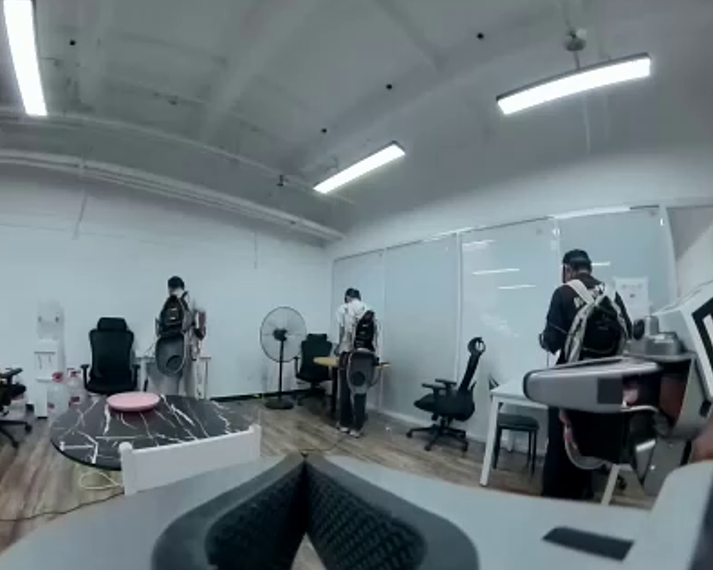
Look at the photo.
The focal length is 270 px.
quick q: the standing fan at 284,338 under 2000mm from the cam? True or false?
false
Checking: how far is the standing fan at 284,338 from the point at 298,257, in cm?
147.7cm
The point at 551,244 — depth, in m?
2.647m
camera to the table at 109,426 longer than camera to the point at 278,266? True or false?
false
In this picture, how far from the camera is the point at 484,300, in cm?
302.2cm
